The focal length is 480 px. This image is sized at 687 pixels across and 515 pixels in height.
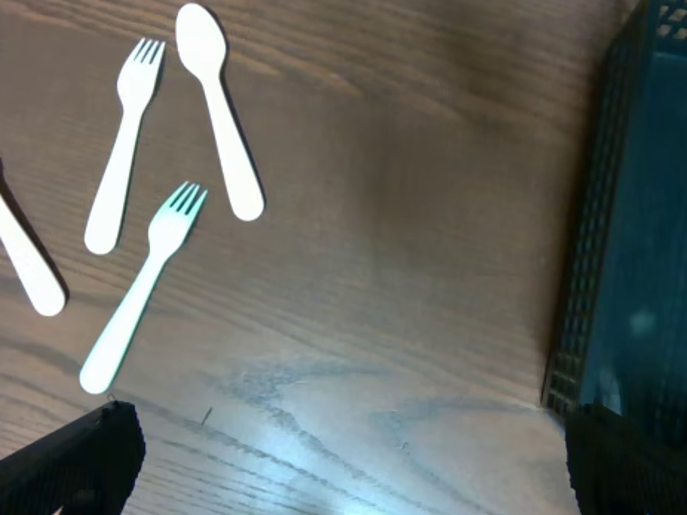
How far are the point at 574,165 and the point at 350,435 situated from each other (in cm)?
24.0

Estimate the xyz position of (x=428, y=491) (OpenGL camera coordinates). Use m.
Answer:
(0.056, -0.155, -0.316)

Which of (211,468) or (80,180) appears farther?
(80,180)

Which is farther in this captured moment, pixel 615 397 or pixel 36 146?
pixel 36 146

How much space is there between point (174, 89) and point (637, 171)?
1.079 feet

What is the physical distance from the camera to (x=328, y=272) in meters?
0.332

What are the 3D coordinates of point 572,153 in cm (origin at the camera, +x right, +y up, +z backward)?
(15.8, 7.2, -33.2)

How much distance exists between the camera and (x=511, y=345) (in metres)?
0.322

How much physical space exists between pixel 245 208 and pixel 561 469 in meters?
0.275

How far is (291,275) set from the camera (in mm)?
333

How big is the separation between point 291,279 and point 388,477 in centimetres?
14.6

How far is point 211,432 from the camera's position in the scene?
1.070 ft

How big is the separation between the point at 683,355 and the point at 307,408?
0.250 m

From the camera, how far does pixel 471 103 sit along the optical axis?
0.338 meters

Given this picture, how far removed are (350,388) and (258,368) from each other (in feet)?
0.209

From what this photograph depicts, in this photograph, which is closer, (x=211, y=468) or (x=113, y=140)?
(x=211, y=468)

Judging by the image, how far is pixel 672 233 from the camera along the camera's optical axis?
1.046ft

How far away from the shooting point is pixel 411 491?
0.316 m

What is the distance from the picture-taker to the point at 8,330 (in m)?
0.339

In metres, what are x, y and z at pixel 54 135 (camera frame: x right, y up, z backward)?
(-0.211, 0.089, -0.350)

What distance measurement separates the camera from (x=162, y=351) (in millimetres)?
332
